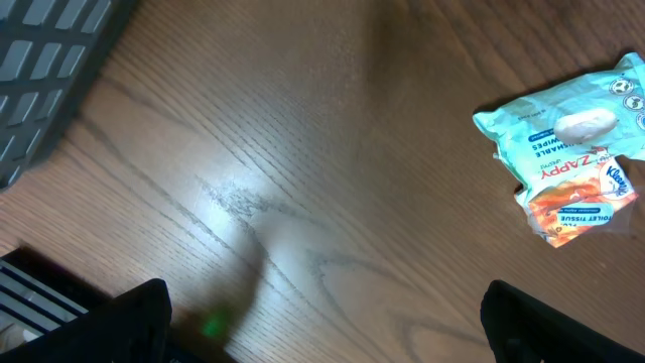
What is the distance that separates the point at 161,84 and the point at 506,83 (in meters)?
0.286

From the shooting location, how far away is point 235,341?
13.59 inches

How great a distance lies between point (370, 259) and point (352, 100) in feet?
0.489

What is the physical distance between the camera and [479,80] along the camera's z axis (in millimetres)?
266

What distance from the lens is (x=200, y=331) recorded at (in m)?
0.343

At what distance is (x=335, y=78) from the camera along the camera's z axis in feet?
0.881

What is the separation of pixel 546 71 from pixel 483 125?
0.067 m

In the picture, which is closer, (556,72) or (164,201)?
(556,72)

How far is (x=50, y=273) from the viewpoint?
0.328m

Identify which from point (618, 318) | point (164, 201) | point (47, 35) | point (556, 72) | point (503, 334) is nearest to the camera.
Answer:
point (503, 334)

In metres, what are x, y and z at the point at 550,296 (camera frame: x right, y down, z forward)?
(0.221, 0.113, 0.318)

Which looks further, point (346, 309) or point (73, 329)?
point (346, 309)

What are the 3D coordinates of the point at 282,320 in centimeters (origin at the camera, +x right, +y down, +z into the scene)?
(-4.5, 14.2, 33.5)

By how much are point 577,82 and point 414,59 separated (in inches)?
5.01

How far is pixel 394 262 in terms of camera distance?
31.3cm

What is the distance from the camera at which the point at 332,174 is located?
0.291 m

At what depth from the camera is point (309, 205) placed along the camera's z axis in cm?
29.9
